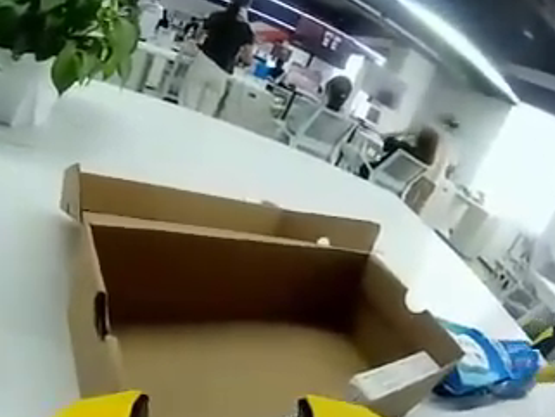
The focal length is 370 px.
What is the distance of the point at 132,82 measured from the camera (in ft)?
9.389

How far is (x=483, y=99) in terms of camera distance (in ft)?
15.963

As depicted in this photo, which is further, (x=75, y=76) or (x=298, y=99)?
(x=298, y=99)

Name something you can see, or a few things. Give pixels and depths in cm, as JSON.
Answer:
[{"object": "plain brown cardboard shoe box", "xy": [244, 333], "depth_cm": 31.6}]

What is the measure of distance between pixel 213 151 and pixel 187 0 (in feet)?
18.971

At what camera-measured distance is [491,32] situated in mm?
3603

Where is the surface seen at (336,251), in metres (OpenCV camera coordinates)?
(0.058, 0.042, 0.353)

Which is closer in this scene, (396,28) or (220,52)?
(220,52)

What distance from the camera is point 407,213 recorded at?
1166mm

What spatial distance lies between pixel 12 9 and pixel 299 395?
566 millimetres

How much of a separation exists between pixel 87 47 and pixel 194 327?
447 mm

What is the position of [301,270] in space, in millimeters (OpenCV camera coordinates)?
(23, 58, 340)

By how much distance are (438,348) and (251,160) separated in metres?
0.636

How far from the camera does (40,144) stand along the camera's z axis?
18.05 inches

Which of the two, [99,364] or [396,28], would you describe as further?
[396,28]

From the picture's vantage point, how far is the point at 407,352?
0.326 m

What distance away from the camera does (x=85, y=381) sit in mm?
176

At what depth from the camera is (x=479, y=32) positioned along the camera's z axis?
3773 millimetres
